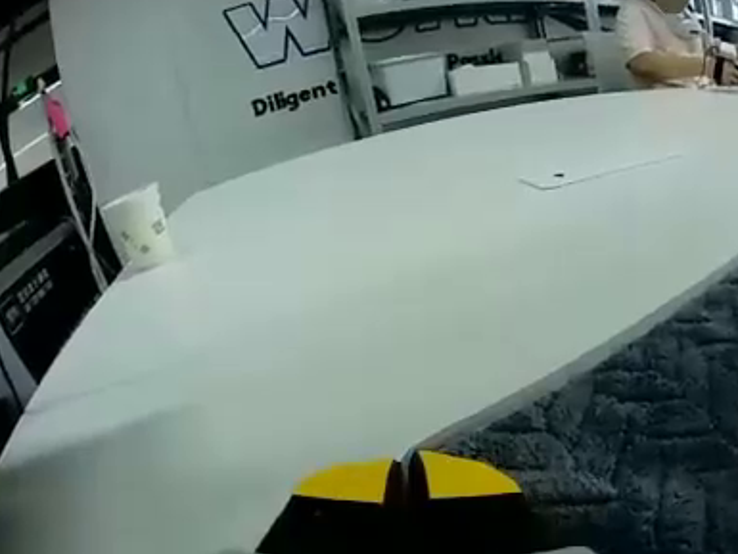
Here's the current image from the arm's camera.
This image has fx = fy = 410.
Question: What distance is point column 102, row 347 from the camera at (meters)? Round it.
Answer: Around 0.27 m.

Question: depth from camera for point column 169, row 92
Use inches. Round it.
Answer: Depth: 82 in.

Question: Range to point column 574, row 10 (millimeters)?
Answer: Maybe 2271 mm.

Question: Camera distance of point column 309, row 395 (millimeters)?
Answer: 169 mm.

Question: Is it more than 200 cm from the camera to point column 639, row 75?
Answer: No

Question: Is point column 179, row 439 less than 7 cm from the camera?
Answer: No

